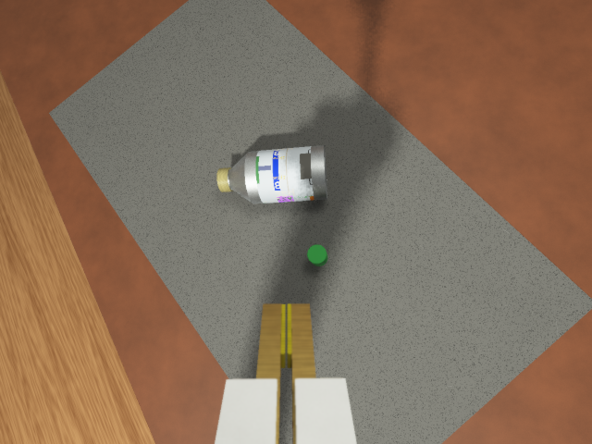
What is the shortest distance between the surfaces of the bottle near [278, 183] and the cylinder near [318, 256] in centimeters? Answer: Approximately 5.5 cm.
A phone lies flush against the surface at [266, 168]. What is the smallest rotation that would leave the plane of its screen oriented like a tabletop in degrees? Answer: Approximately 4 degrees.
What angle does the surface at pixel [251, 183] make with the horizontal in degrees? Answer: Approximately 33 degrees.
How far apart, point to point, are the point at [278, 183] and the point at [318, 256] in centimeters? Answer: Approximately 9.5 cm.
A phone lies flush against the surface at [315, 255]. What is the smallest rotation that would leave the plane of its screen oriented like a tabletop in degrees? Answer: Approximately 0 degrees.
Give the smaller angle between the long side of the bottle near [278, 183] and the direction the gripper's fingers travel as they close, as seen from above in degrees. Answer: Approximately 1 degree.
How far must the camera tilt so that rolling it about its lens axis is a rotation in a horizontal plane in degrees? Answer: Approximately 15 degrees.
